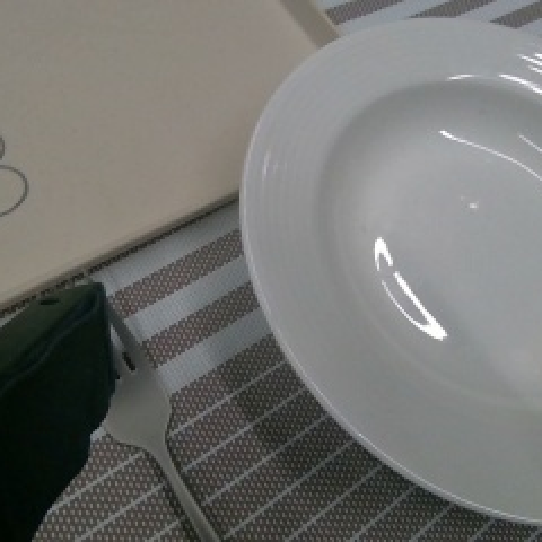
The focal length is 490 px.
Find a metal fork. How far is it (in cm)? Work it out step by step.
Position in the image: (138, 416)
Edge pixels: (116, 439), (167, 421)
Span in pixels = √((167 - 116)² + (439 - 421)²) = 54 px
Actual span ≈ 1.8 cm
Depth = focal length · actual span / span in pixels = 490 · 1.8 / 54 = 16.3 cm
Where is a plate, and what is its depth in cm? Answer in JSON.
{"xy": [470, 177], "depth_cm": 22.8}
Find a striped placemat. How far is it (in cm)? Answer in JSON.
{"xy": [290, 484], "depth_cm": 17.0}
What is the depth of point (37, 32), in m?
0.228
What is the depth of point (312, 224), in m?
0.184
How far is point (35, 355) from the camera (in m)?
0.068
